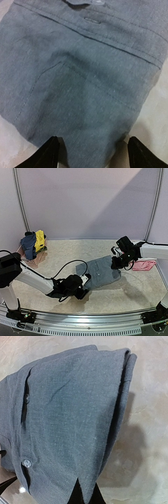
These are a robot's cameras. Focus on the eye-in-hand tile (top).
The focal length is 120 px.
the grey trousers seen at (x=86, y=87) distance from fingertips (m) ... 0.05
